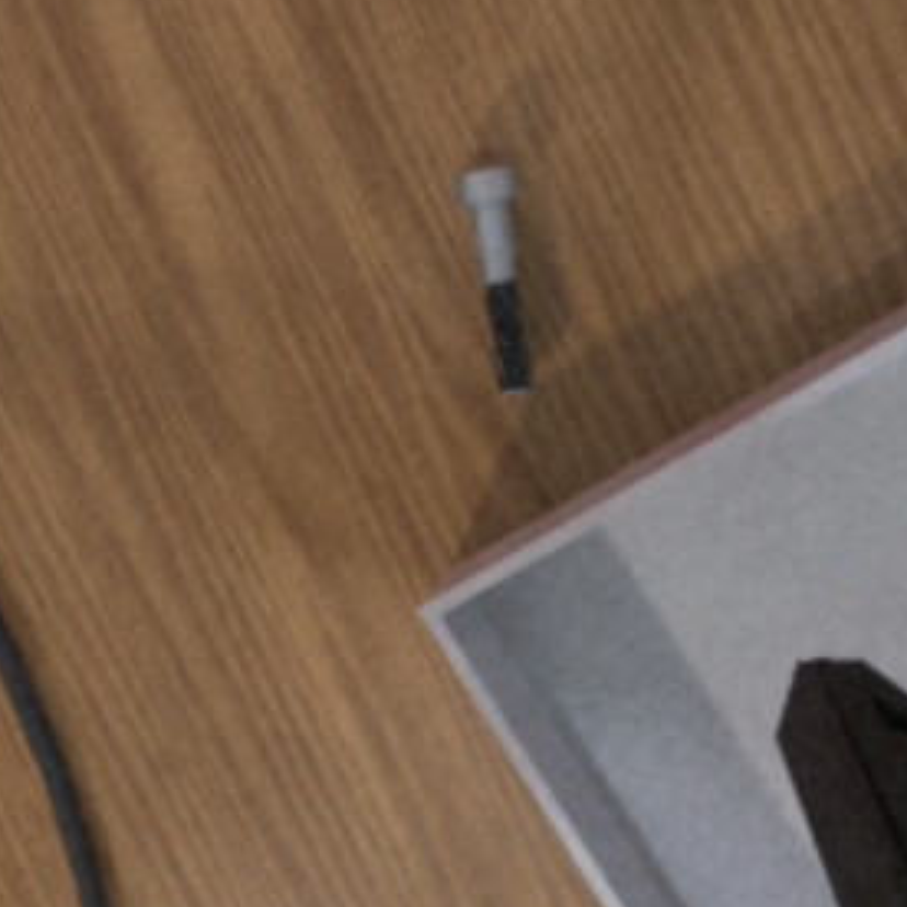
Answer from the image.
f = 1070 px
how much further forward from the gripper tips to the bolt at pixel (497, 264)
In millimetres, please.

56 mm.

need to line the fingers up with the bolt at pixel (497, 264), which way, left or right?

Right.

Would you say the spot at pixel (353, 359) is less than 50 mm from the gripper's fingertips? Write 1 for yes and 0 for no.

0

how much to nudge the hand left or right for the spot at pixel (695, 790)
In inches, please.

It comes to 2.1 in right.

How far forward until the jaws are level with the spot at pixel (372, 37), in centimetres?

Close to 8.0 cm.

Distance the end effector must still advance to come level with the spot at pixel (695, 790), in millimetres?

25 mm more.

